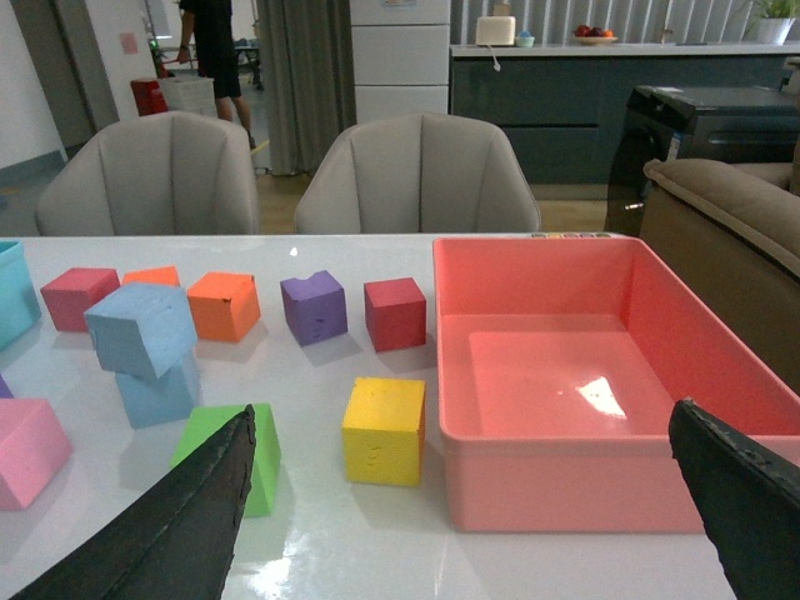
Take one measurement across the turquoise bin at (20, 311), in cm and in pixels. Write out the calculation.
True size: about 11.2 cm
Edges: (20, 243), (20, 334)
Size in the image = 334 - 243 = 91 px
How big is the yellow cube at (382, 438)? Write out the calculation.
True size: about 8.3 cm
Edges: (380, 482), (386, 379)
Size in the image = sqrt((386 - 380)^2 + (482 - 379)^2) = 103 px
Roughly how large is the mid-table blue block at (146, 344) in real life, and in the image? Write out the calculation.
True size: about 8.9 cm
Edges: (129, 283), (156, 378)
Size in the image = sqrt((156 - 129)^2 + (378 - 283)^2) = 99 px
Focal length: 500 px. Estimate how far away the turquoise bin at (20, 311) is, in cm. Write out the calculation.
Distance from the camera = focal length * true size / size in the image = 500 * 11.2 / 91 = 61.5 cm
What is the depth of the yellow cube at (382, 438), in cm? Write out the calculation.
Distance from the camera = focal length * true size / size in the image = 500 * 8.3 / 103 = 40.3 cm
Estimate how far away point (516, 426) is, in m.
0.463
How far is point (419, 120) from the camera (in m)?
1.055
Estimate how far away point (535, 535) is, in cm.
36.3
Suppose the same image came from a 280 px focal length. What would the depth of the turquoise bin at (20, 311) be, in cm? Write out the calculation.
Distance from the camera = focal length * true size / size in the image = 280 * 11.2 / 91 = 34.5 cm
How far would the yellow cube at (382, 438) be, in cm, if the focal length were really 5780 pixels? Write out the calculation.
Distance from the camera = focal length * true size / size in the image = 5780 * 8.3 / 103 = 465.8 cm
